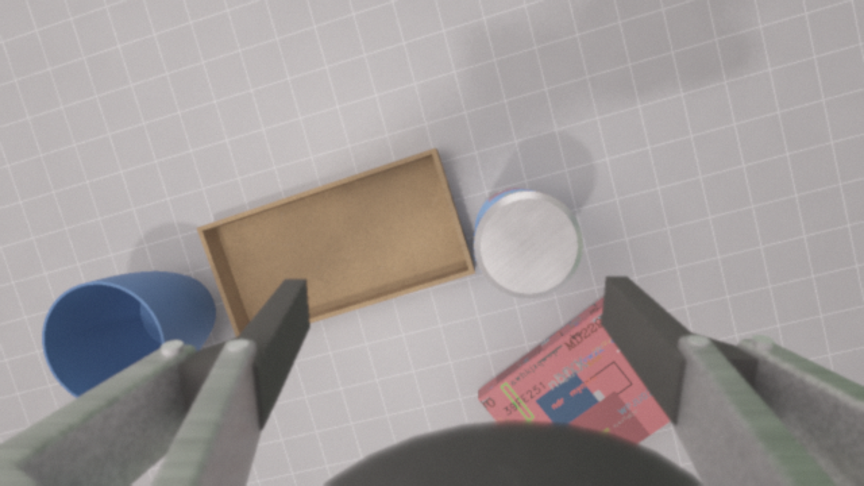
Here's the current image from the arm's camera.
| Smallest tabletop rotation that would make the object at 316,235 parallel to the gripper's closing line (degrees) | 18° |
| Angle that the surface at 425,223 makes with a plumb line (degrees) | 90° |
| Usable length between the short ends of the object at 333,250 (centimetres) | 20 cm |
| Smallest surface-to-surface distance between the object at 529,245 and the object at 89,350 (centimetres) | 22 cm |
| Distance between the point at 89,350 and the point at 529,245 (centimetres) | 35 cm |
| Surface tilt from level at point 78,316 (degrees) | 88° |
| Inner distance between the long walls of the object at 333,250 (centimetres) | 10 cm |
